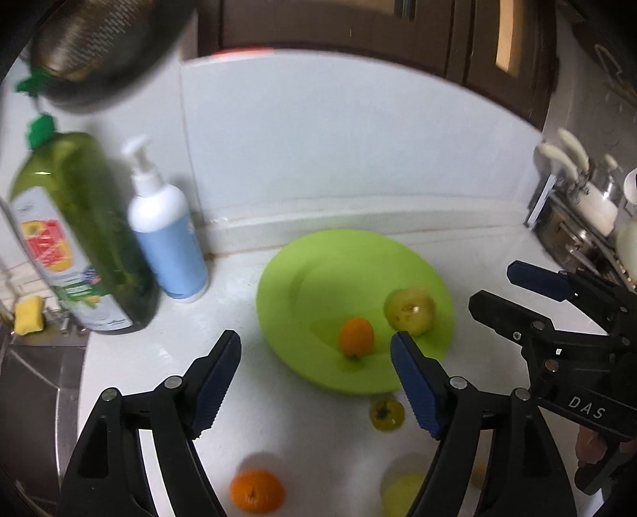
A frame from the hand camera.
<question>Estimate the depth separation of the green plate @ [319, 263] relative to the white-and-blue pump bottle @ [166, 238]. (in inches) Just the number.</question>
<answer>4.5</answer>
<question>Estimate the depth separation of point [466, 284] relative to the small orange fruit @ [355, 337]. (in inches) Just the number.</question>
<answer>3.8</answer>
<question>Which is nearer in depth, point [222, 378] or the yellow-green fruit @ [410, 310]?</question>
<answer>point [222, 378]</answer>
